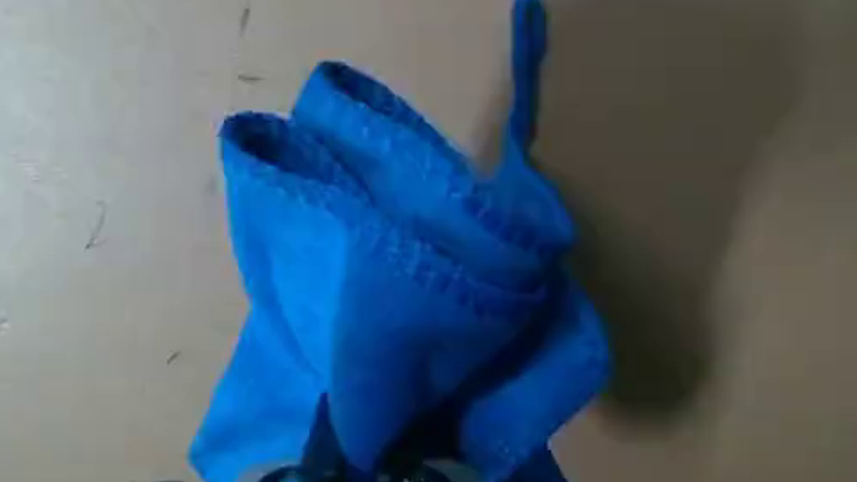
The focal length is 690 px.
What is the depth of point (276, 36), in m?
0.213
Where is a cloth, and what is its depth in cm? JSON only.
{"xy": [415, 296], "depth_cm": 12.5}
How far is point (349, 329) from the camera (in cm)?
12.6
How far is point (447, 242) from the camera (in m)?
0.132
